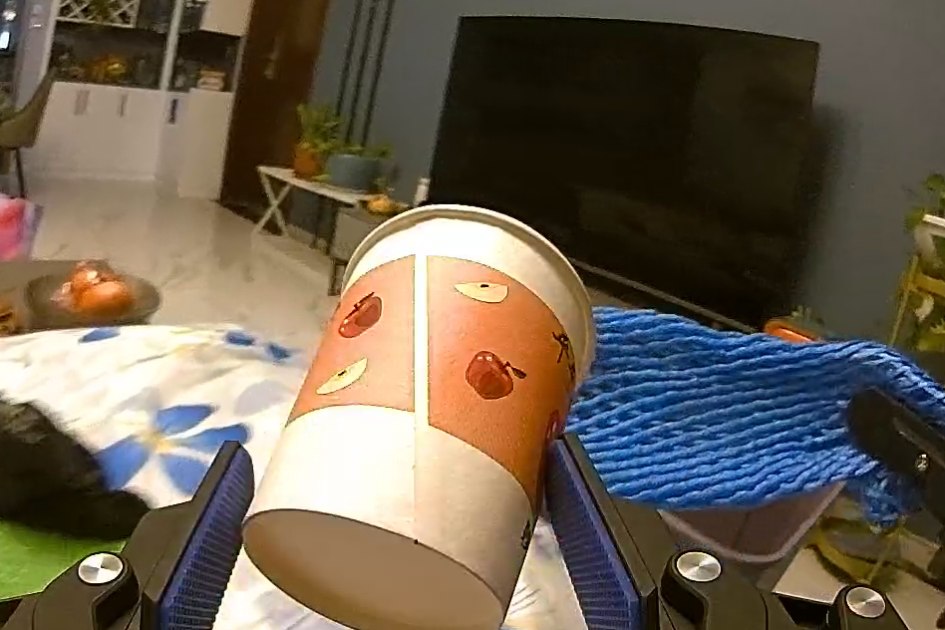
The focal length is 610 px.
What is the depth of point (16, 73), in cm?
384.0
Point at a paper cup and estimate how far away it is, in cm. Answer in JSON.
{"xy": [399, 491], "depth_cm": 9.1}
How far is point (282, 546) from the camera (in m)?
0.099
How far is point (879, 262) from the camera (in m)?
1.280
